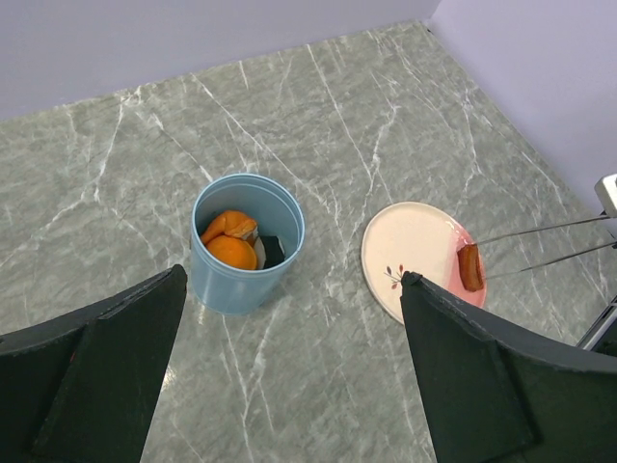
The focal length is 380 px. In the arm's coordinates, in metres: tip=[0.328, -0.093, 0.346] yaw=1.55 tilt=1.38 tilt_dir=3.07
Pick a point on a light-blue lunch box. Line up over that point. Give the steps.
Light-blue lunch box: at (248, 244)
Spot straight below the gripper: (226, 380)
Offset right in the picture ≈ 0.001 m
Offset up in the picture ≈ 0.127 m
Picture right, in the arm's axes = (cos(yaw), sin(yaw)) = (cos(1.55), sin(1.55)) = (0.021, 1.000)
Picture up, in the arm's axes = (-sin(yaw), cos(yaw)) = (-1.000, 0.021)
Move = offset right × picture right + offset up × picture up = 0.001 × (0.021, 1.000) + 0.127 × (-1.000, 0.021) = (-0.127, 0.004) m
Target = tip + move = (0.328, -0.093) + (-0.127, 0.004) = (0.201, -0.089) m
Length of the move = √((-0.127)² + 0.004²) = 0.127 m
Already lined up (within 0.02 m)? 0.127 ≥ 0.02, so no
